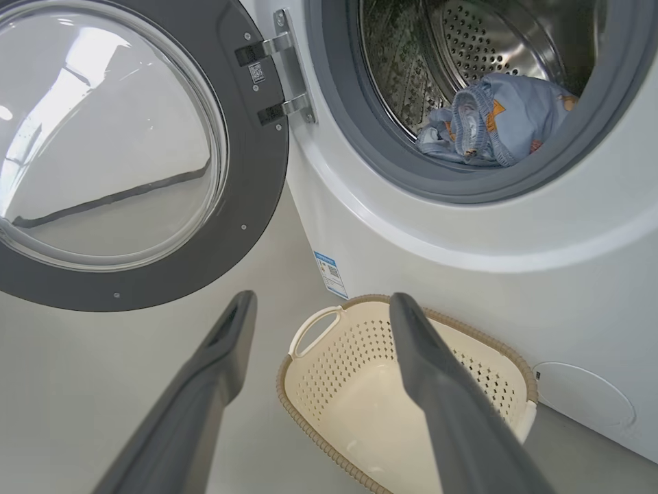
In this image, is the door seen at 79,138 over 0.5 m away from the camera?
No

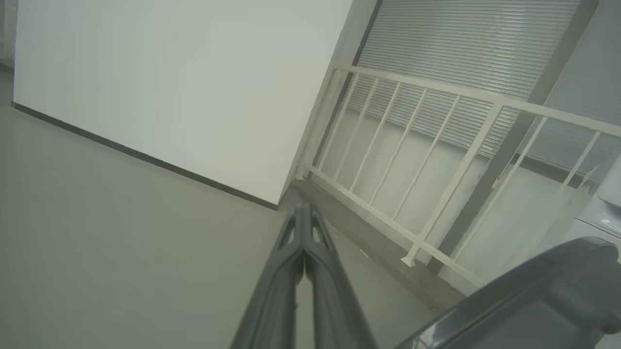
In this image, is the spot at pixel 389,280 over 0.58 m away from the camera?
Yes

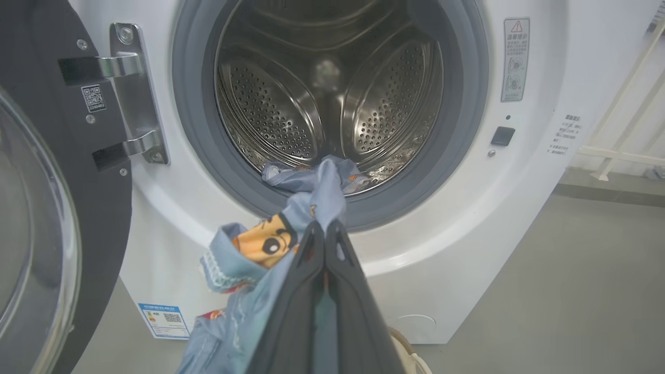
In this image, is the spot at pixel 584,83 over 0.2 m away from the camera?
Yes

